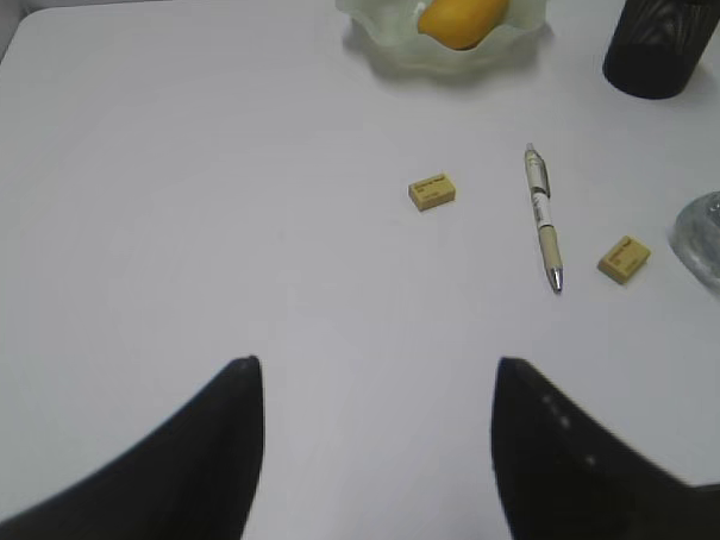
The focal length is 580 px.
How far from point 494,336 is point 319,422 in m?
0.127

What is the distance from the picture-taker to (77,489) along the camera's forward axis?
0.075m

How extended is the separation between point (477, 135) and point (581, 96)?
114mm

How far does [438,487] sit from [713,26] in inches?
17.16

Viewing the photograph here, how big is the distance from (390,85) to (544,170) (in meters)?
0.173

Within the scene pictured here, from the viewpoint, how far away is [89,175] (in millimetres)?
485

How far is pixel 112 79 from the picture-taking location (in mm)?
564

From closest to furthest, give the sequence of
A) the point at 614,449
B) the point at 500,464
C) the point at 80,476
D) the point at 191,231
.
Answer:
1. the point at 614,449
2. the point at 500,464
3. the point at 80,476
4. the point at 191,231

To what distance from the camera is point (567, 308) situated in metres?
0.402

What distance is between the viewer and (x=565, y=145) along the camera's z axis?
1.633 feet

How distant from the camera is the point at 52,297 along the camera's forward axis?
41.2 cm

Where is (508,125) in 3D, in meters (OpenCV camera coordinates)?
(0.132, -0.128, 0.514)

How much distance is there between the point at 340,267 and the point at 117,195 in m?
0.195

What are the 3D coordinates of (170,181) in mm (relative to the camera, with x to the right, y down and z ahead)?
(-155, -73, 480)

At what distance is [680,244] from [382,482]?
0.903ft

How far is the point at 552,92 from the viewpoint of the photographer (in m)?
0.541

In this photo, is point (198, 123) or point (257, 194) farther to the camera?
point (198, 123)

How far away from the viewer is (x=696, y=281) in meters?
0.414

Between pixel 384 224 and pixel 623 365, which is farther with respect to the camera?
pixel 384 224

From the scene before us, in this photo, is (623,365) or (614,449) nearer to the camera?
(614,449)

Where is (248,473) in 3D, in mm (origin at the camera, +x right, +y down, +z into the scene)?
(-21, 37, 110)

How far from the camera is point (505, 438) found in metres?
0.110

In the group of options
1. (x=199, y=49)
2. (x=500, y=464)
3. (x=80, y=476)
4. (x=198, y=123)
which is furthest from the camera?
(x=199, y=49)
